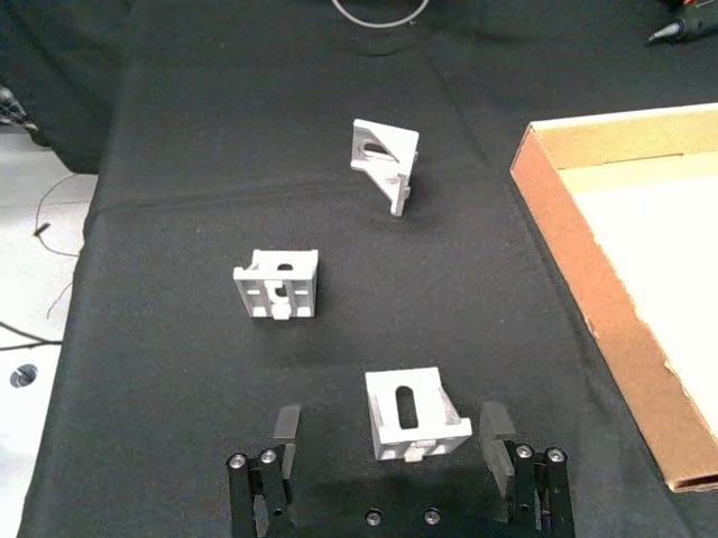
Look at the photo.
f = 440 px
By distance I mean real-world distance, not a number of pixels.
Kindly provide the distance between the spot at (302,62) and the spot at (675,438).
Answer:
33.8 centimetres
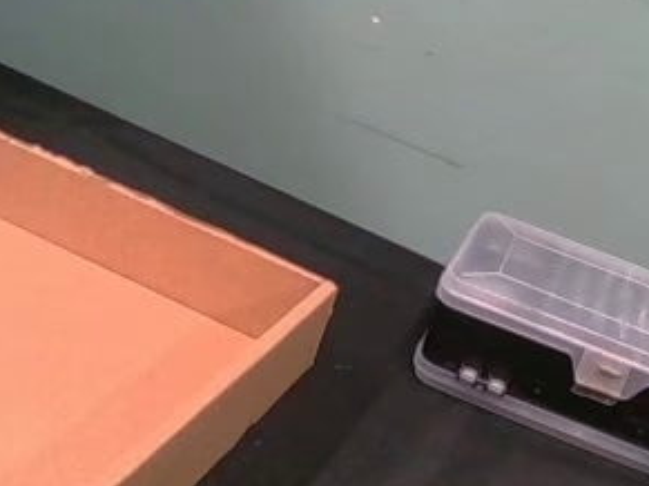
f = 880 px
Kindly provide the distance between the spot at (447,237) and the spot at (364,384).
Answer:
42.2 centimetres
